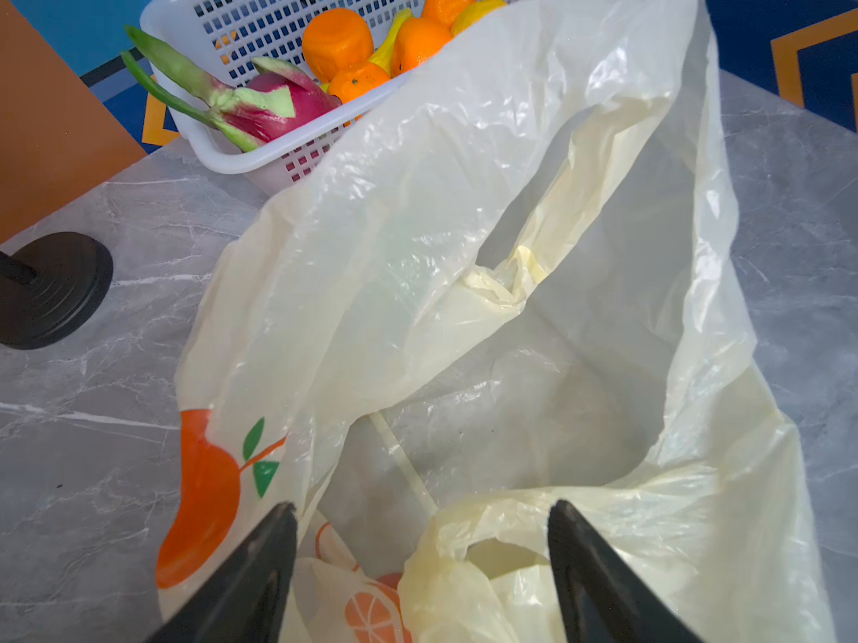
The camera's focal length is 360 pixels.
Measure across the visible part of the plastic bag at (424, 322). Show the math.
Physical size ≈ 22.7 cm
Opposite edges: (196, 322), (749, 322)
Apparent size = 749 − 196 = 553 px
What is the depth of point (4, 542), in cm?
26.7
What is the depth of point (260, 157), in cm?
25.0
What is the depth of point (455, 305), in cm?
18.3
